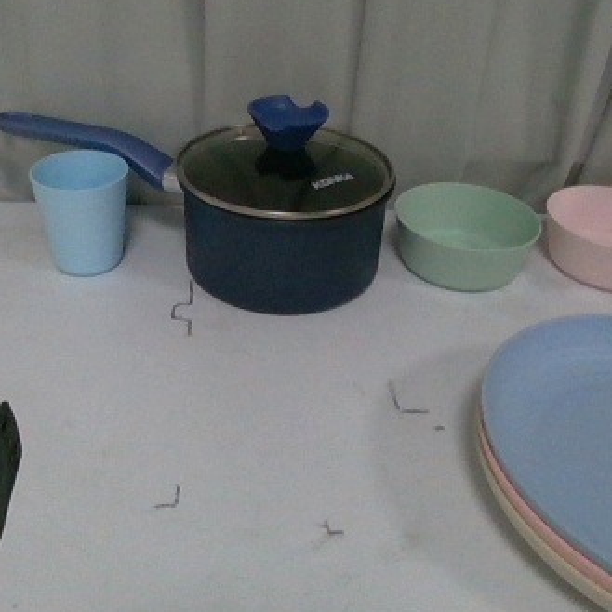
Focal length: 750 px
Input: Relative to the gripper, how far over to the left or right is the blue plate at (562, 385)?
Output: My estimate is 19.9 centimeters right.
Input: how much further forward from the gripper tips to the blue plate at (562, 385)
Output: Roughly 28.7 centimeters ahead of the tips.
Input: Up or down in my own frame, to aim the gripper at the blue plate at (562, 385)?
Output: The gripper should go down.
